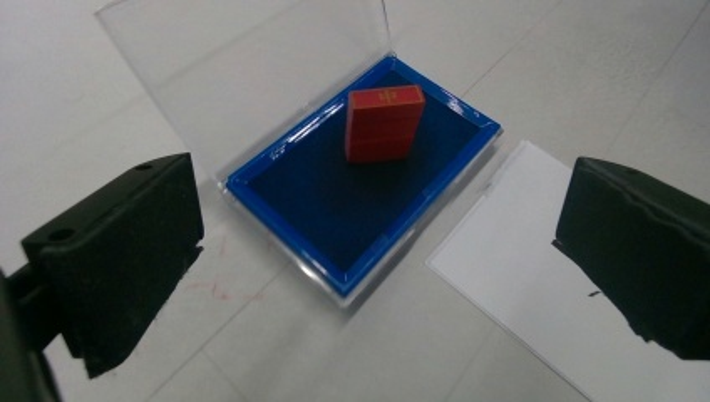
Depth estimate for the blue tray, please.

approximately 17.5 cm

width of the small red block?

approximately 3.3 cm

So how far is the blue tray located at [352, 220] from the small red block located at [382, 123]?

approximately 4.8 cm

